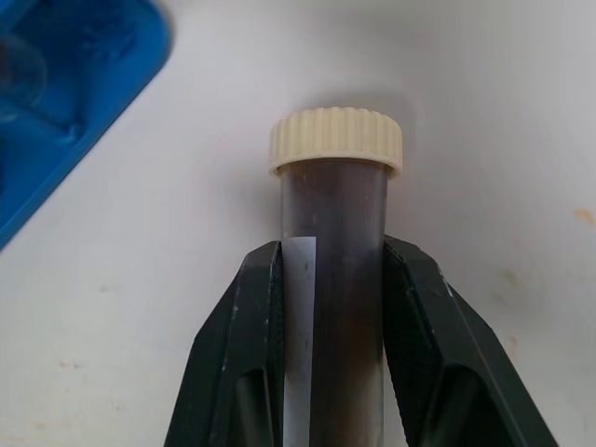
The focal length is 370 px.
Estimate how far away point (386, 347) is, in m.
0.084
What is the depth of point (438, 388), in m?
0.061
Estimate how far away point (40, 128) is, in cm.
11.0
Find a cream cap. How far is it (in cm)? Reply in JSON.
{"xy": [333, 132], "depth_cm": 7.9}
